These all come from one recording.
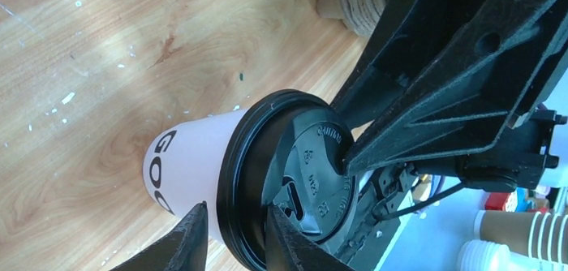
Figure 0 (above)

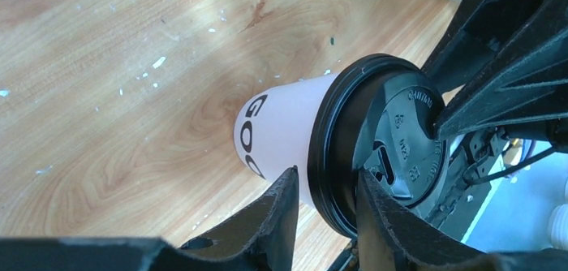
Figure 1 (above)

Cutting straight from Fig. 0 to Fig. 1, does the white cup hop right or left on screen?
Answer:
right
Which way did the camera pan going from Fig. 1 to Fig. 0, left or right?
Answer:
right
